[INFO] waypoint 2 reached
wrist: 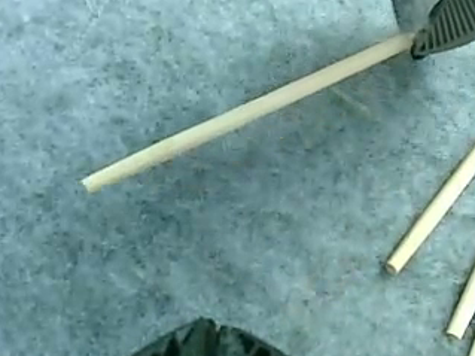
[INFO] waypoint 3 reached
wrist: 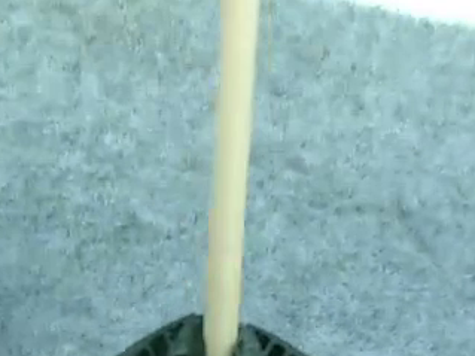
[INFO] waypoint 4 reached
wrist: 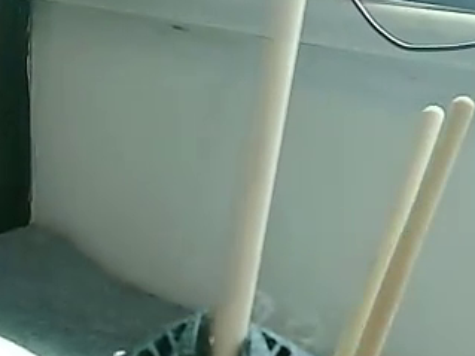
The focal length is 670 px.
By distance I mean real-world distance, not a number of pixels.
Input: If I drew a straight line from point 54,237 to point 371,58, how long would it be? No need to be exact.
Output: roughly 415 mm
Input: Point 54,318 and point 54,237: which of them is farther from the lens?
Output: It would be point 54,237.
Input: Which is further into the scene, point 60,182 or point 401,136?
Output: point 60,182
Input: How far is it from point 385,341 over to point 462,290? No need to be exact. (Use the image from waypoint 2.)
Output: It's about 31 mm.
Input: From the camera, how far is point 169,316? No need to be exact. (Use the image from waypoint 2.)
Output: I'd say 181 mm.
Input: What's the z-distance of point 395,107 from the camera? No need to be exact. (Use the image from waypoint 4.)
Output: The depth is 419 mm.
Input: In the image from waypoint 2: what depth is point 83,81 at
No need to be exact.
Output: It's about 220 mm away.
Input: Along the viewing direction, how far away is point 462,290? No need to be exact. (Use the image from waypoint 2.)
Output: Roughly 196 mm.
